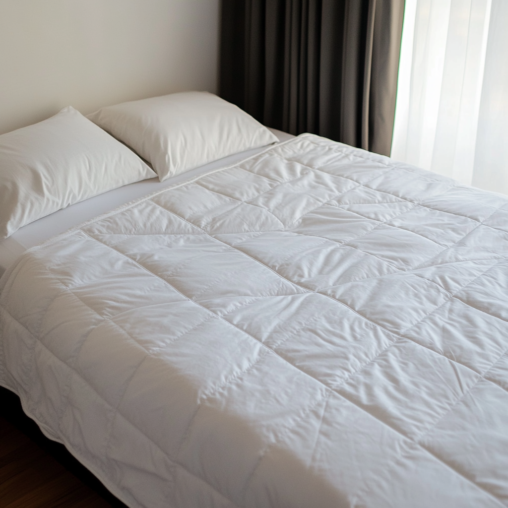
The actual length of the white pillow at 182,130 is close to 0.65 metres.
